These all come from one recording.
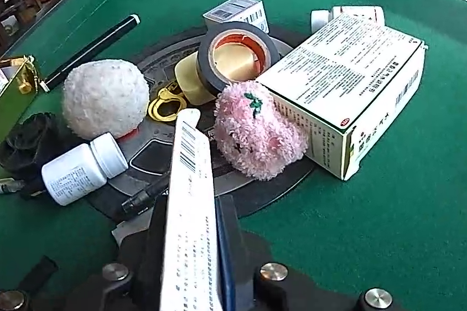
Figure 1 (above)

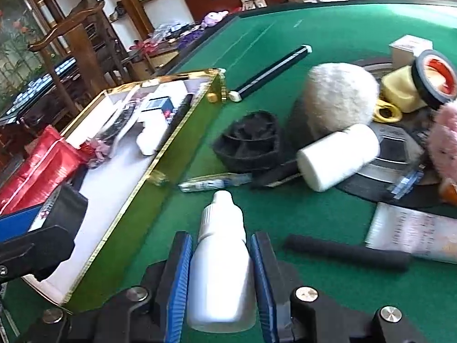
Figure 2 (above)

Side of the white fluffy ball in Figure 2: right.
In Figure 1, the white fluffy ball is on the left.
